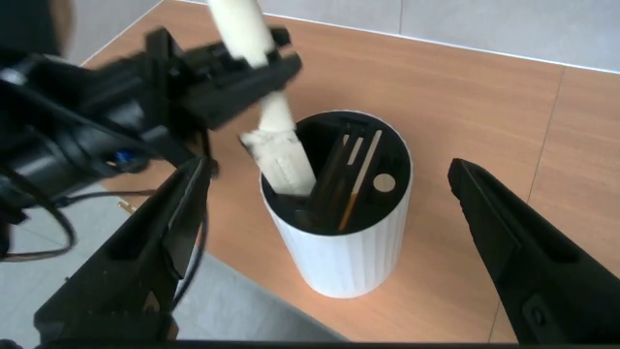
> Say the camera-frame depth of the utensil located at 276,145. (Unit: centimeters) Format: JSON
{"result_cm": 28.6}
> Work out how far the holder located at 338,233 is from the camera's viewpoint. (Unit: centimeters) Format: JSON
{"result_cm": 28.6}
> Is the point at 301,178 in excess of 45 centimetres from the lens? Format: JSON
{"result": false}
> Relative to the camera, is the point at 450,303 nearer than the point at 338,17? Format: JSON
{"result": true}
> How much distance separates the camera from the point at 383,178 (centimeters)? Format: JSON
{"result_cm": 30.5}
